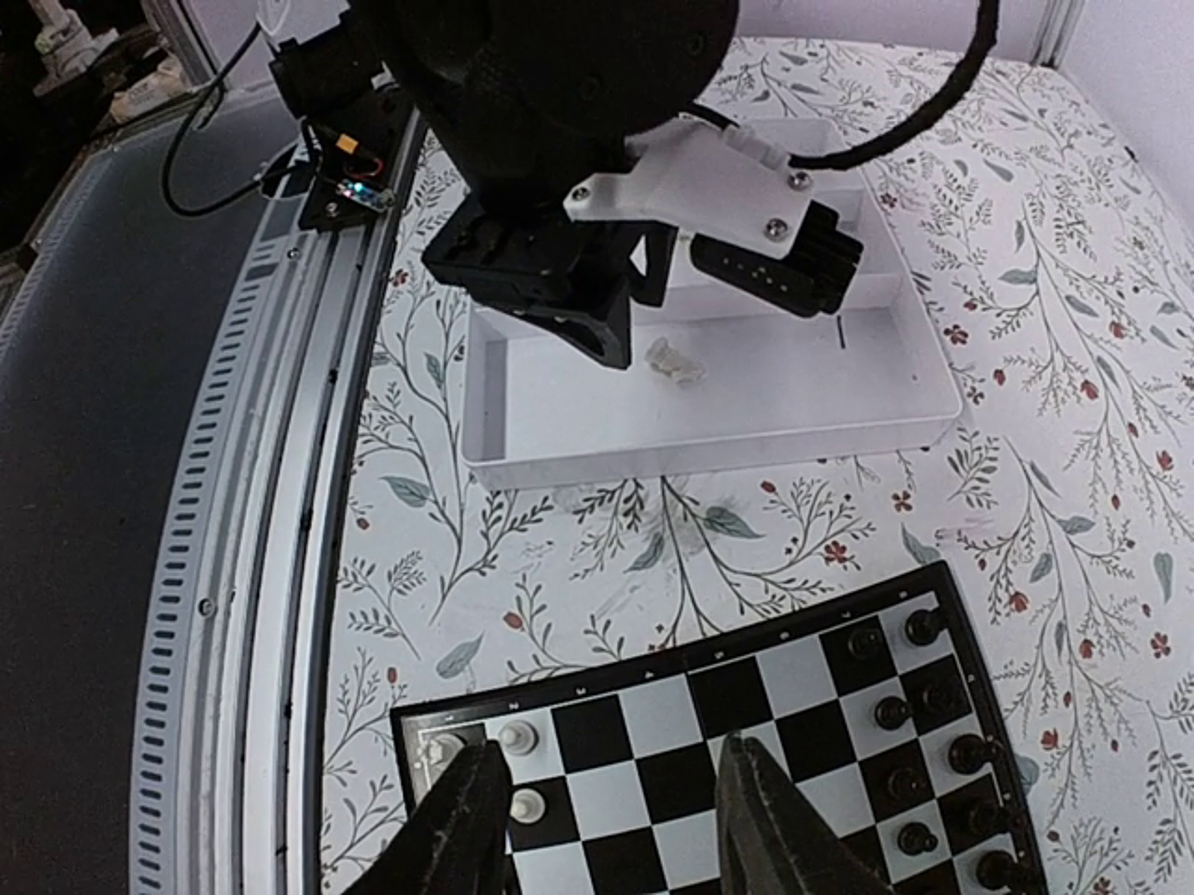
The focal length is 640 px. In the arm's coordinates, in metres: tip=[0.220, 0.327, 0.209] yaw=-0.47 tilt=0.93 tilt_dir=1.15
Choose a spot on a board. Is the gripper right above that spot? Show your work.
Board: pixel (620, 765)
Going straight down, the gripper lands at: (637, 759)
Error right in the image ≈ -0.008 m
Error up in the image ≈ -0.003 m
Image right, in the arm's axes = (cos(yaw), sin(yaw)) = (cos(-0.47), sin(-0.47)) = (0.892, -0.453)
Image up, in the arm's axes = (-sin(yaw), cos(yaw)) = (0.453, 0.892)
Move = error right · image right + error up · image up = -0.008 · (0.892, -0.453) + (-0.003) · (0.453, 0.892) = (-0.008, 0.001) m
Target = tip + move = (0.220, 0.327) + (-0.008, 0.001) = (0.212, 0.328) m
Distance to move = √((-0.008)² + 0.001²) = 0.008 m
Lined up (within 0.02 m)? 0.008 < 0.02, so yes
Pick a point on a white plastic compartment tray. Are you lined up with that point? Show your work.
White plastic compartment tray: pixel (786, 396)
Going straight down, the gripper lands at: (637, 759)
Error right in the image ≈ 0.092 m
Error up in the image ≈ 0.188 m
Image right, in the arm's axes = (cos(yaw), sin(yaw)) = (cos(-0.47), sin(-0.47)) = (0.892, -0.453)
Image up, in the arm's axes = (-sin(yaw), cos(yaw)) = (0.453, 0.892)
Move = error right · image right + error up · image up = 0.092 · (0.892, -0.453) + 0.188 · (0.453, 0.892) = (0.167, 0.126) m
Target = tip + move = (0.220, 0.327) + (0.167, 0.126) = (0.387, 0.453) m
Distance to move = √(0.167² + 0.126²) = 0.209 m
Lined up (within 0.02 m)? 0.209 ≥ 0.02, so no
